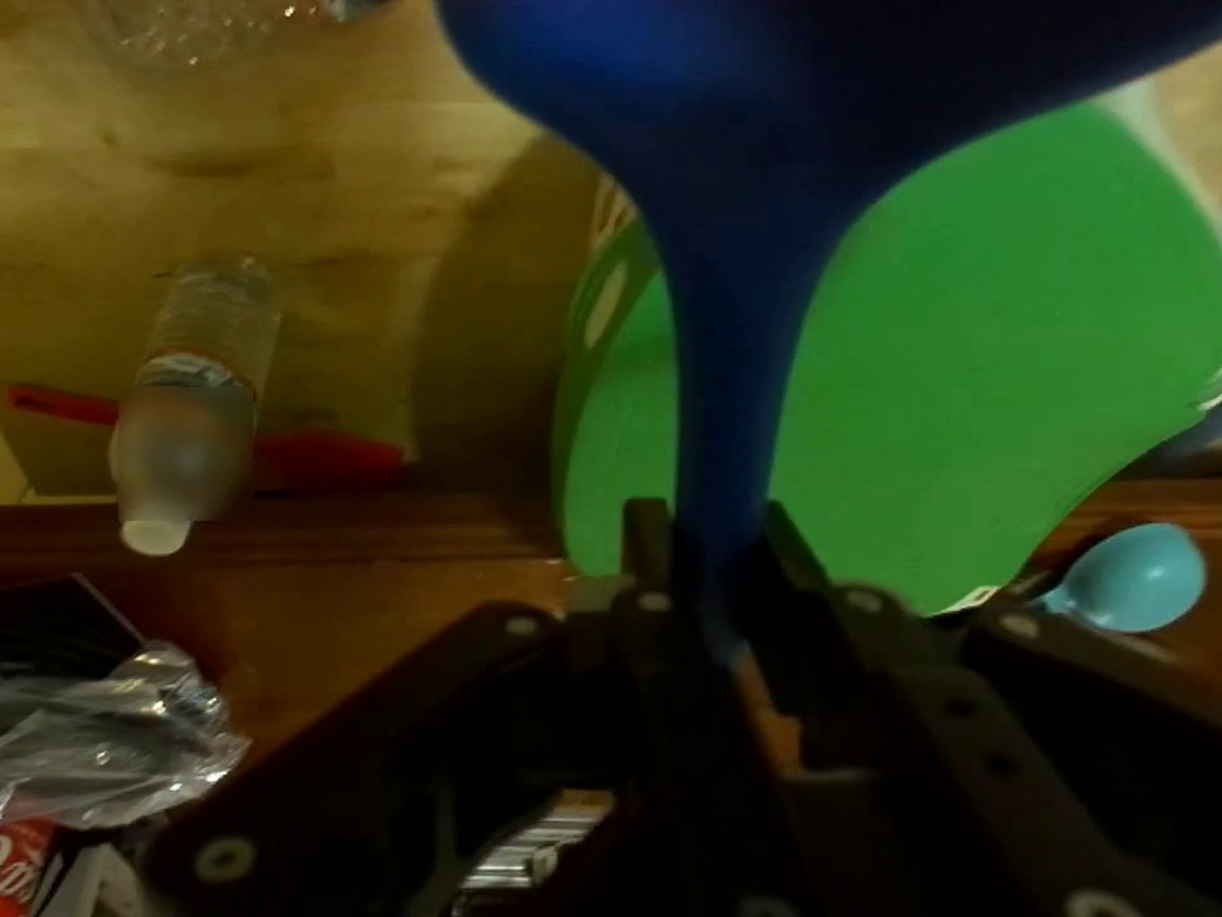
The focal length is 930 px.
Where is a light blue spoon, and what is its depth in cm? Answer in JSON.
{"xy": [1136, 580], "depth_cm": 51.1}
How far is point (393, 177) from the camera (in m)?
0.517
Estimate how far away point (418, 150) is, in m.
0.507
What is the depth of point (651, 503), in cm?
16.2
